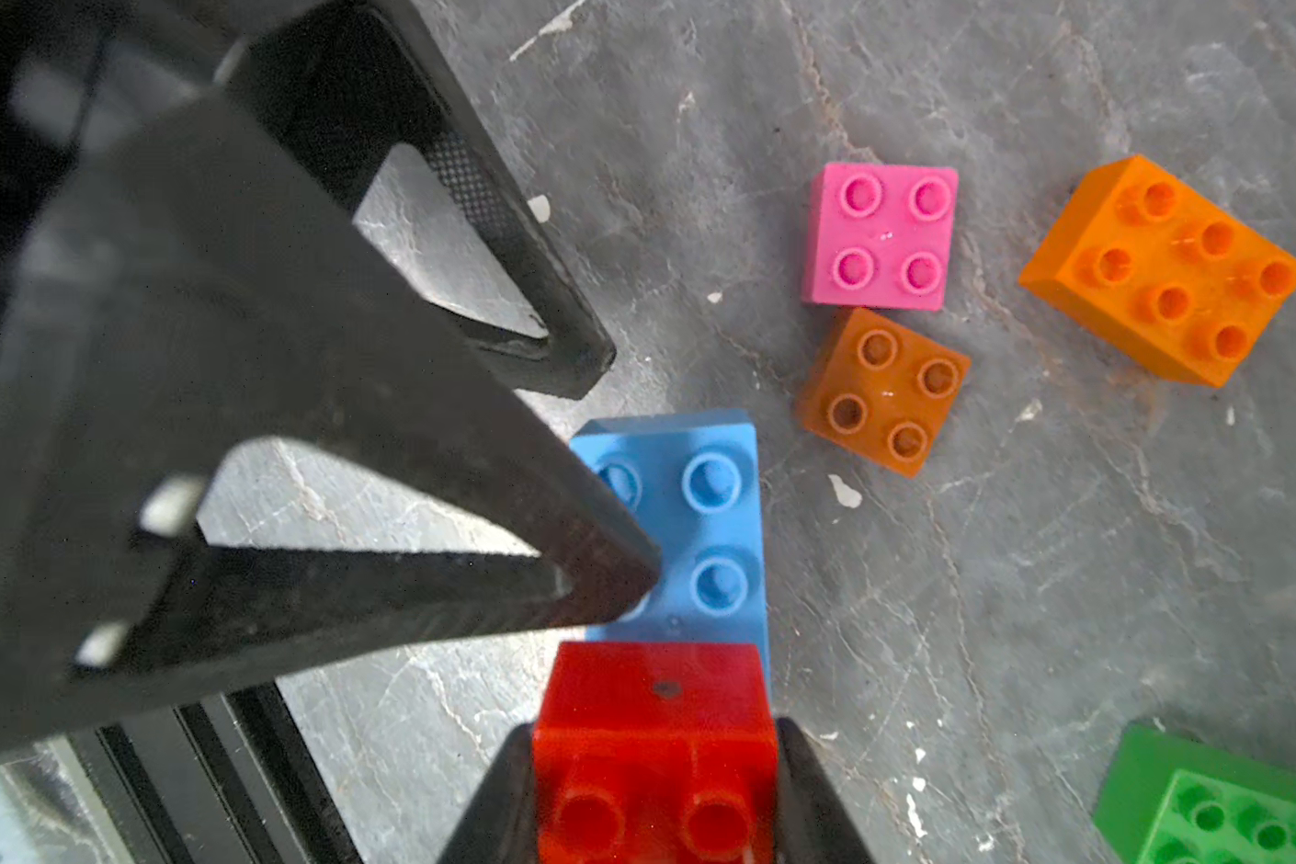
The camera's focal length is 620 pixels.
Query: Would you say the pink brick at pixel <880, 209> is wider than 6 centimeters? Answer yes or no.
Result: No.
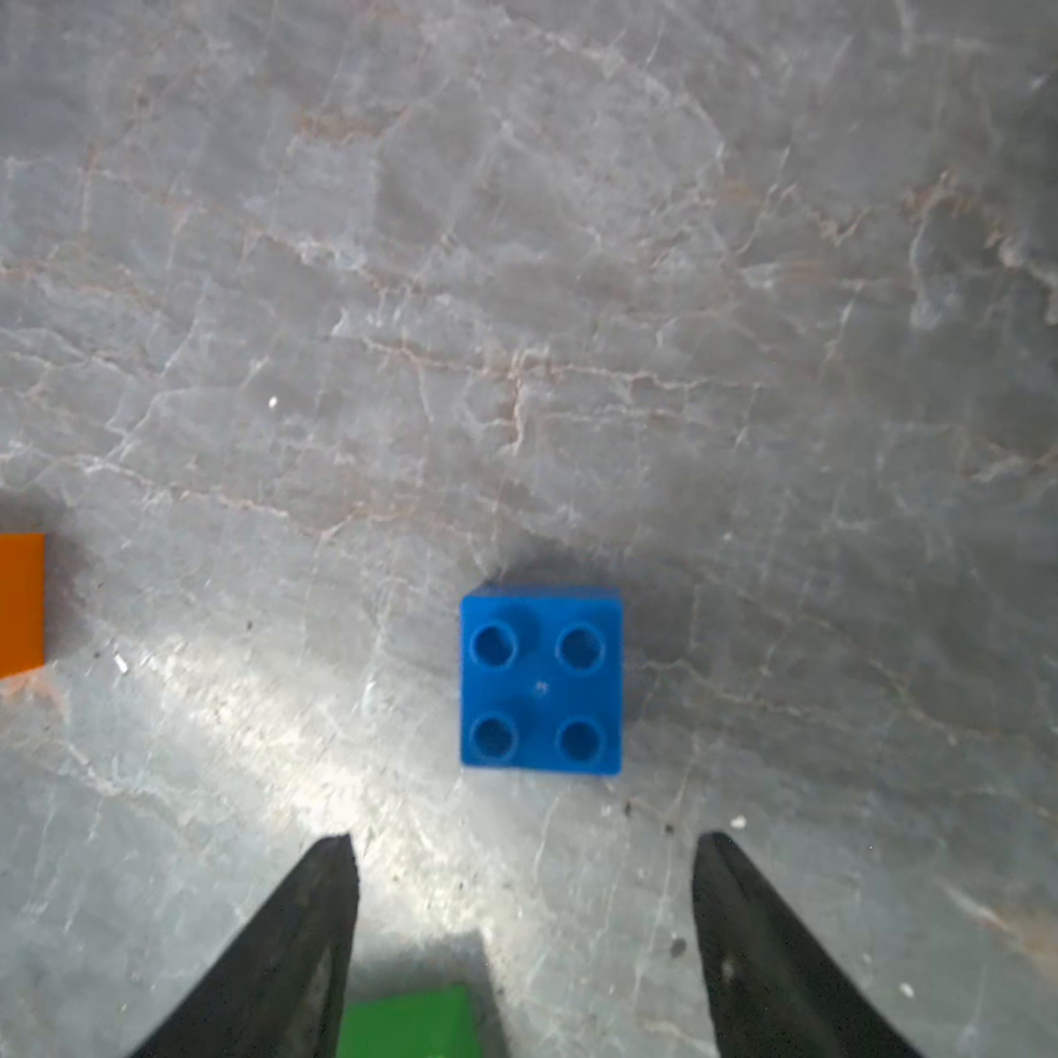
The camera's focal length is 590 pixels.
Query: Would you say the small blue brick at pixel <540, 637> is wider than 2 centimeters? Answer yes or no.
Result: Yes.
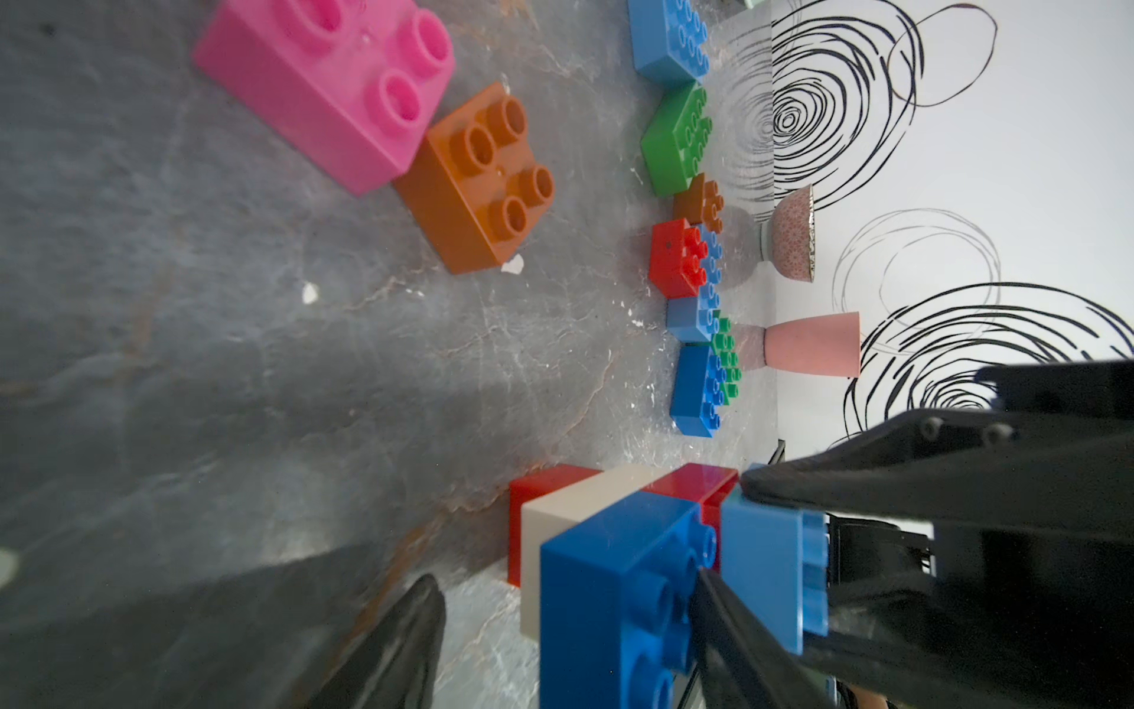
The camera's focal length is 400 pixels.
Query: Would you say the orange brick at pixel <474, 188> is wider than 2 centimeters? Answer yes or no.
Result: Yes.
